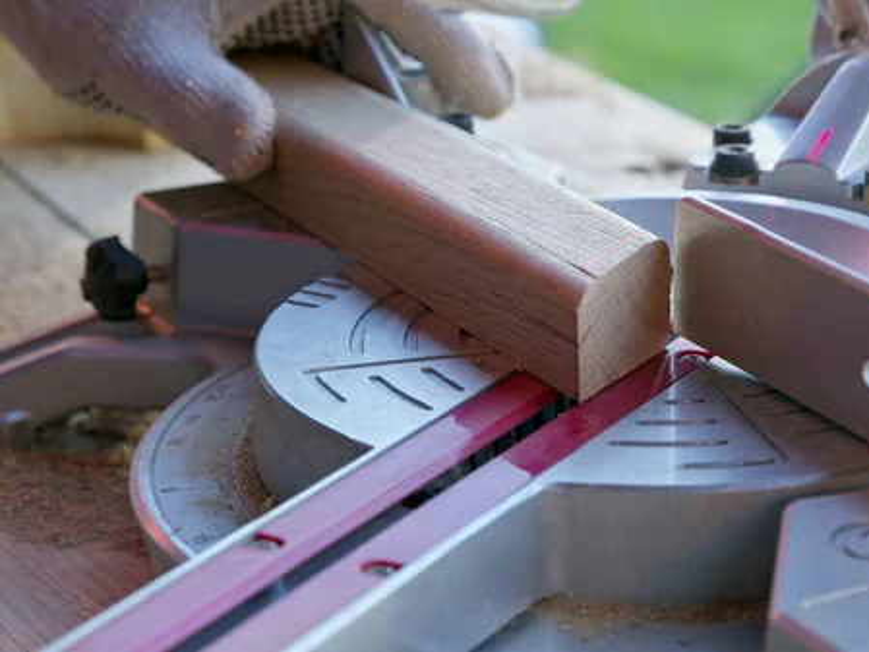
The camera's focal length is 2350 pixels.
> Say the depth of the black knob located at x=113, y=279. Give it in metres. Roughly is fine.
0.88 m.
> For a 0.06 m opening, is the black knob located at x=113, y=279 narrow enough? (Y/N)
Y.
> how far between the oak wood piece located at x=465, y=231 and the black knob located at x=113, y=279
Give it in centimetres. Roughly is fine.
18 cm.
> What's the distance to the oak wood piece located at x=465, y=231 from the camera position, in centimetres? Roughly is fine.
77 cm.
